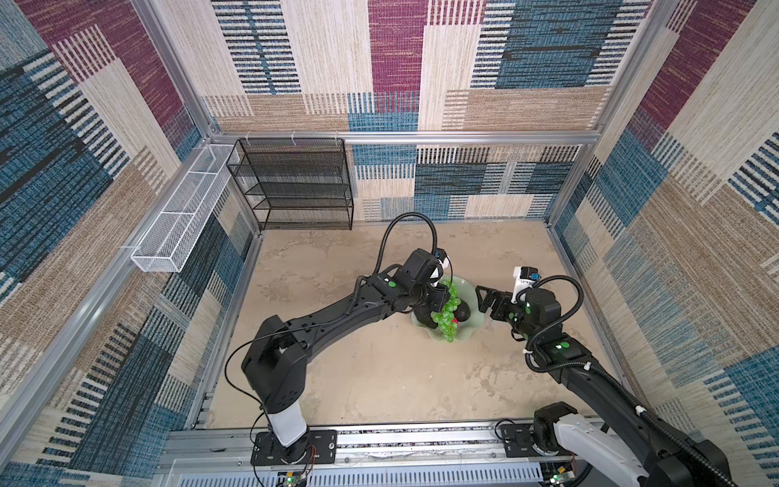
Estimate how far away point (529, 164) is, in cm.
108.2
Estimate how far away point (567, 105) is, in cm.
91.7
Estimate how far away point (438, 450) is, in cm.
74.6
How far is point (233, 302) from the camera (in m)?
1.073
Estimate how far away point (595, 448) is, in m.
0.548
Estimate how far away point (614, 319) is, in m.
0.938
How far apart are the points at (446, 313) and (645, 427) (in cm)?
42.0
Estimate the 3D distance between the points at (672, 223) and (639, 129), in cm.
27.7
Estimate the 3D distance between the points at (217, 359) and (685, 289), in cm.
125.0
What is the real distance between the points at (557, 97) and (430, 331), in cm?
77.2
